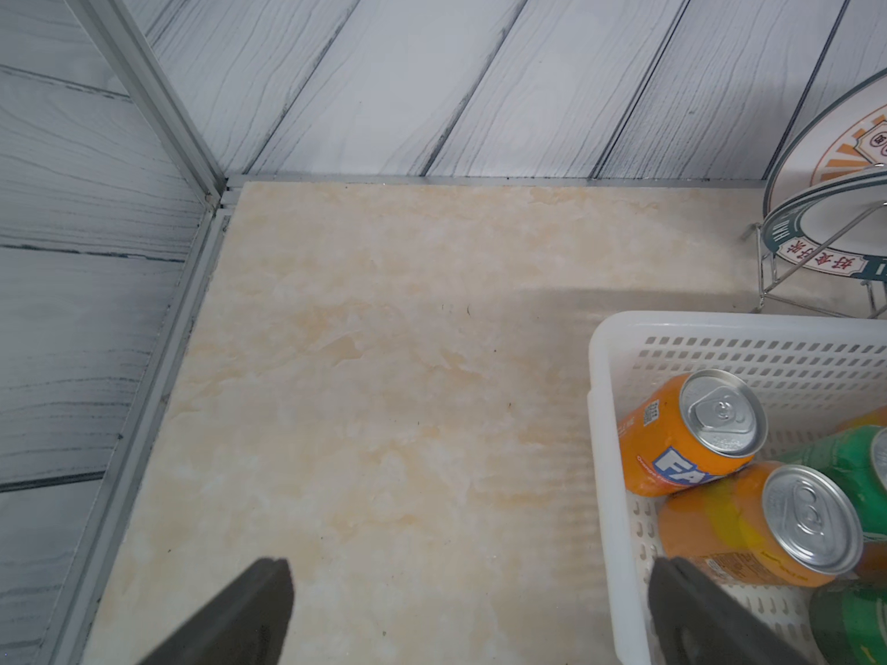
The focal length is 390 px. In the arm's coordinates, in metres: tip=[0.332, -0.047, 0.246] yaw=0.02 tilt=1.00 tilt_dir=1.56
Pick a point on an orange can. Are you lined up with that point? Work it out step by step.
Orange can: pixel (695, 432)
Where the gripper would land, going straight down: (443, 577)
Error right in the picture: about 0.148 m
Error up in the picture: about 0.068 m
Picture right, in the arm's axes = (cos(yaw), sin(yaw)) = (cos(0.02), sin(0.02)) = (1.000, 0.020)
Picture up, in the arm's axes = (-sin(yaw), cos(yaw)) = (-0.020, 1.000)
Move = error right * picture right + error up * picture up = 0.148 * (1.000, 0.020) + 0.068 * (-0.020, 1.000) = (0.147, 0.071) m
Target = tip + move = (0.332, -0.047) + (0.147, 0.071) = (0.479, 0.024) m
Length of the move = sqrt(0.147^2 + 0.071^2) = 0.163 m
Lined up (within 0.02 m)? 0.163 >= 0.02, so no
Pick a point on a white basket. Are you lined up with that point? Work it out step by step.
White basket: pixel (822, 369)
Where the gripper would land, going straight down: (443, 577)
Error right in the picture: about 0.301 m
Error up in the picture: about 0.132 m
Picture right, in the arm's axes = (cos(yaw), sin(yaw)) = (cos(0.02), sin(0.02)) = (1.000, 0.020)
Picture up, in the arm's axes = (-sin(yaw), cos(yaw)) = (-0.020, 1.000)
Move = error right * picture right + error up * picture up = 0.301 * (1.000, 0.020) + 0.132 * (-0.020, 1.000) = (0.298, 0.138) m
Target = tip + move = (0.332, -0.047) + (0.298, 0.138) = (0.630, 0.091) m
Length of the move = sqrt(0.298^2 + 0.138^2) = 0.328 m
Lined up (within 0.02 m)? 0.328 >= 0.02, so no
